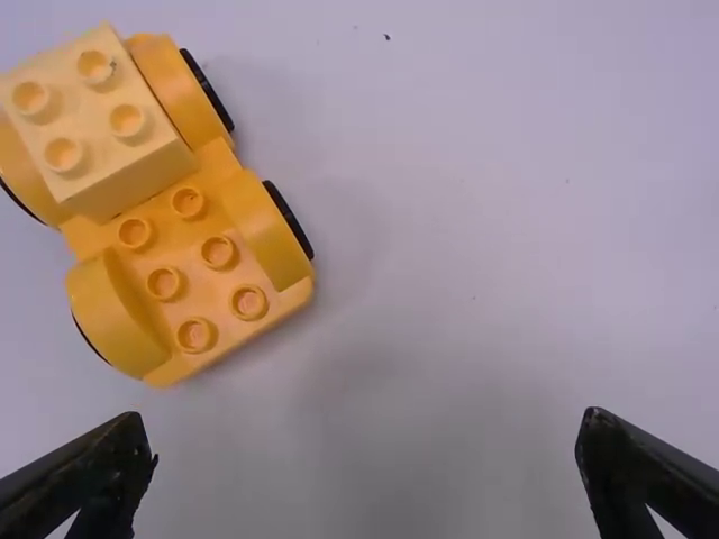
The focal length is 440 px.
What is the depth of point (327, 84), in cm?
15.0
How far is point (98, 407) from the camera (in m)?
0.130
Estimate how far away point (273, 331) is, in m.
0.136
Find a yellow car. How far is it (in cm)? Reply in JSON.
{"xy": [237, 264], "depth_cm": 11.7}
